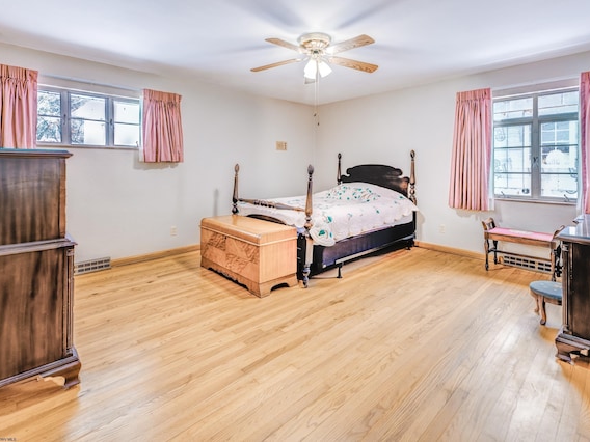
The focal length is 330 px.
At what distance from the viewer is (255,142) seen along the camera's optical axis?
5.39m

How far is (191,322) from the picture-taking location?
260 cm

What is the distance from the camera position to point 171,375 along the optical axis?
6.30 ft

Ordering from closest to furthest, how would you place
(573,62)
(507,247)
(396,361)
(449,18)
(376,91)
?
(396,361)
(449,18)
(573,62)
(507,247)
(376,91)

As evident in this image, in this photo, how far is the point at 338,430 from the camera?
148 cm

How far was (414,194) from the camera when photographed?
4959 millimetres

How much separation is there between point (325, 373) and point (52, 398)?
1.41 metres

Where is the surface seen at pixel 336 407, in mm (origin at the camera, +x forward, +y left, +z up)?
(1634, -203, -917)

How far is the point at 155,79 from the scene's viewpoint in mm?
4309

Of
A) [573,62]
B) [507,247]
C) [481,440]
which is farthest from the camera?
[507,247]

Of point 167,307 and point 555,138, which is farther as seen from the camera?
point 555,138

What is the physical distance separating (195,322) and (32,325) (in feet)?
3.59

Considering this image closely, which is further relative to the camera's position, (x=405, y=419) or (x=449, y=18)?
(x=449, y=18)

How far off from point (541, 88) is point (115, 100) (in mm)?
4999

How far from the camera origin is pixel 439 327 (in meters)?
2.47

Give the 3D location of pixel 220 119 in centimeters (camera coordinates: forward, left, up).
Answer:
(497, 110, 150)

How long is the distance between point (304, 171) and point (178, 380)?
4792mm

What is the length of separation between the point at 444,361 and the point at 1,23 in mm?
4340

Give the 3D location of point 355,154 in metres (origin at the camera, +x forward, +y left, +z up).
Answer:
(5.66, -1.04, 1.14)

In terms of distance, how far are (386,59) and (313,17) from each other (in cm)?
135

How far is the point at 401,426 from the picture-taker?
1495mm

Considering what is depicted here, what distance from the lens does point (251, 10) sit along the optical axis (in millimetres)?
2637

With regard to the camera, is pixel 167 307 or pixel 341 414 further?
pixel 167 307
